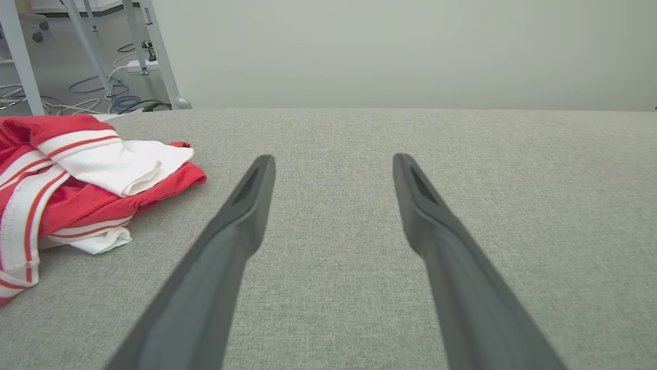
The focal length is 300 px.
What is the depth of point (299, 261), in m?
0.241
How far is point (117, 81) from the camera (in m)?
1.481
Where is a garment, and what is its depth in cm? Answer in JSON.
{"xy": [64, 180], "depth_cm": 24.9}
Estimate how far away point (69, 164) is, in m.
0.251
